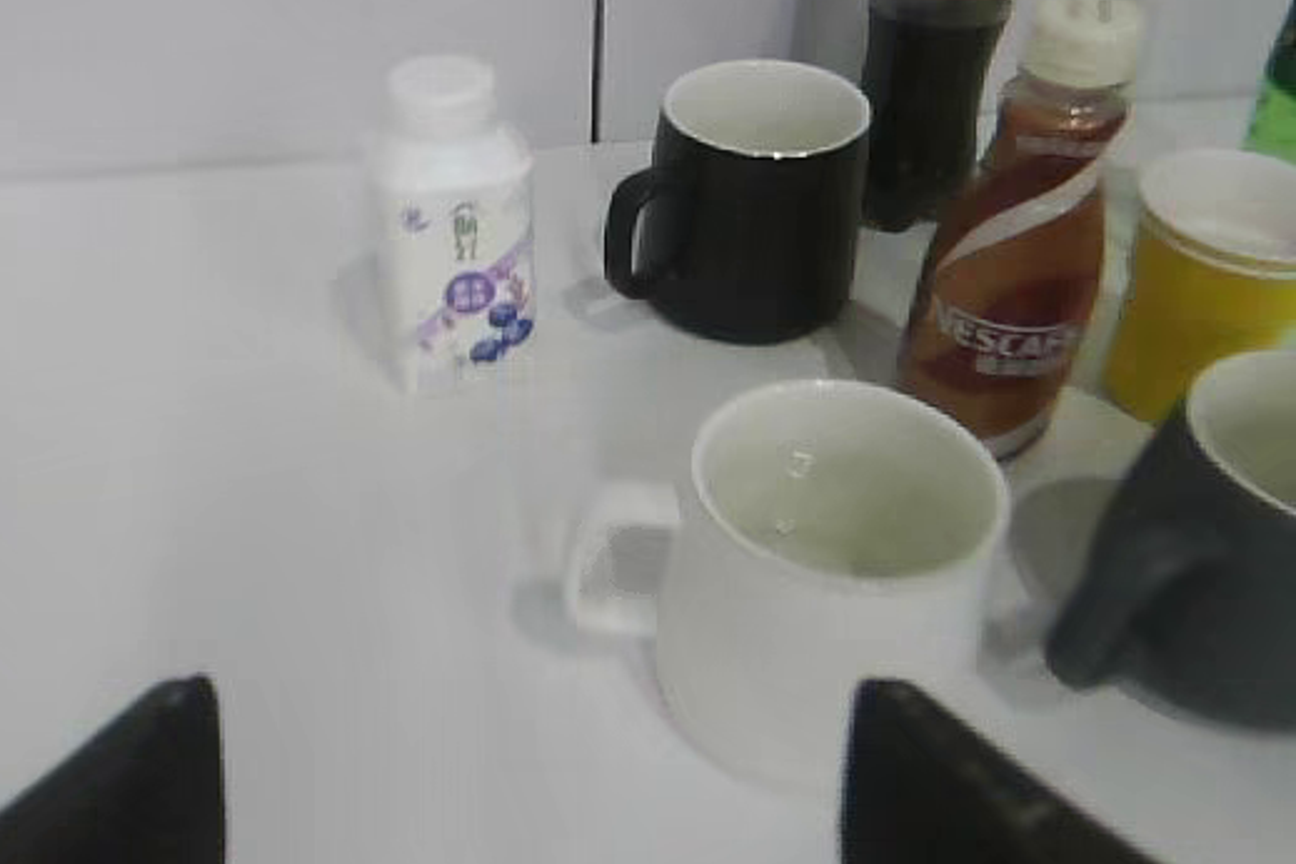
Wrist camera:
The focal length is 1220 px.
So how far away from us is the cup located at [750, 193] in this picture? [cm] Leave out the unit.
46.5

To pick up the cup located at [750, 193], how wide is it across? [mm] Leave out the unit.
97

